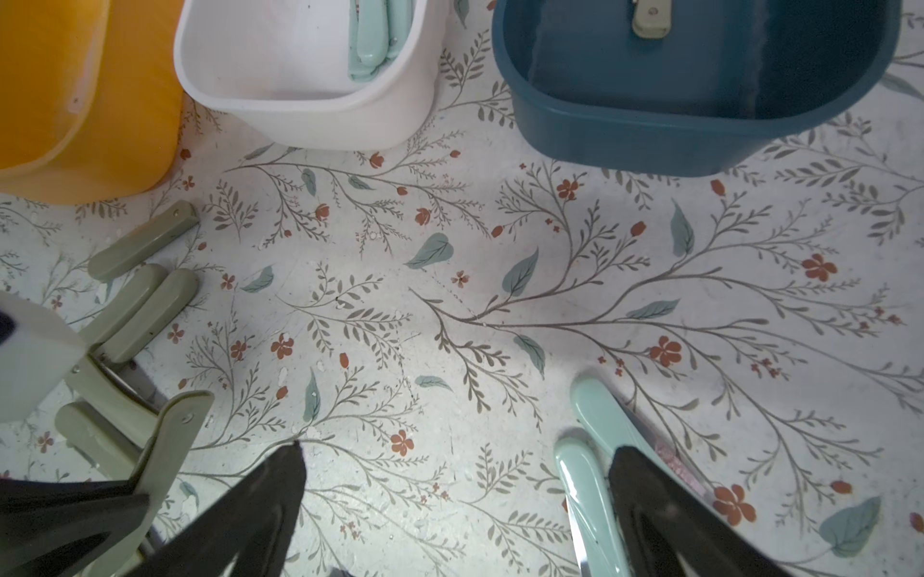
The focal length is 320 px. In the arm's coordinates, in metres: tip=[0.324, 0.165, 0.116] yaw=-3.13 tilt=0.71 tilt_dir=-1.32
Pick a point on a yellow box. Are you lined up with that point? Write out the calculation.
Yellow box: pixel (91, 94)
Going straight down, the gripper lands at: (494, 411)
Error right in the picture: about -0.254 m
Error up in the picture: about 0.186 m
Picture right, in the arm's axes = (cos(yaw), sin(yaw)) = (cos(-3.13), sin(-3.13)) = (-1.000, -0.012)
Picture up, in the arm's axes = (-sin(yaw), cos(yaw)) = (0.012, -1.000)
Move = error right * picture right + error up * picture up = -0.254 * (-1.000, -0.012) + 0.186 * (0.012, -1.000) = (0.256, -0.183) m
New position = tip + move = (0.324, 0.165) + (0.256, -0.183) = (0.580, -0.018) m
Length of the move = sqrt(0.256^2 + (-0.183)^2) = 0.315 m
Lined up (within 0.02 m)? 0.315 >= 0.02, so no
